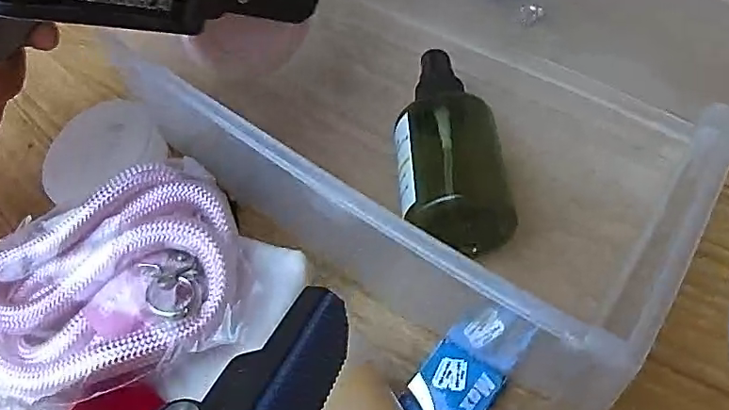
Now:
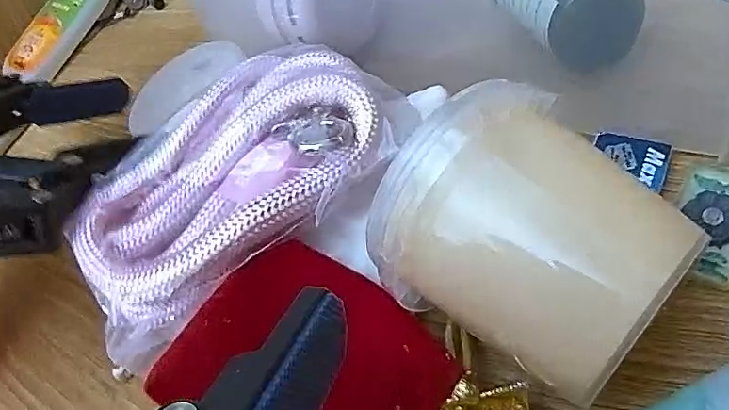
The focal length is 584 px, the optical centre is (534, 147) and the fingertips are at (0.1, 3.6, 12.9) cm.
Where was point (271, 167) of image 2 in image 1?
[128, 309]
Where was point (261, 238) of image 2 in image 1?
[109, 379]
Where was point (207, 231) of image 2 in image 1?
[66, 354]
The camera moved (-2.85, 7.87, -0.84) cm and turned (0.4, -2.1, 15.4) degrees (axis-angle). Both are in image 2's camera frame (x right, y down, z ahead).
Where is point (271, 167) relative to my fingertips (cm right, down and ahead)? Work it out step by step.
Match in image 1: (128, 309)
Lens distortion: too large to triangulate
Depth ~ 16.2 cm
Right of the camera ~ -7.9 cm
Down from the camera ~ 0.6 cm
From the fingertips = (right, down, depth) - fingertips = (-7.9, 0.6, 16.2) - (0.1, 3.6, 12.9) = (-8.0, -3.0, 3.3) cm
Would closing now pinch that exact spot? no
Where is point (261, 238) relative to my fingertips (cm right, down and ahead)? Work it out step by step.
Match in image 1: (109, 379)
Lens distortion: too large to triangulate
Depth ~ 14.5 cm
Right of the camera ~ -7.4 cm
Down from the camera ~ 2.5 cm
From the fingertips = (right, down, depth) - fingertips = (-7.4, 2.5, 14.5) - (0.1, 3.6, 12.9) = (-7.5, -1.1, 1.6) cm
Would closing now pinch that exact spot? no
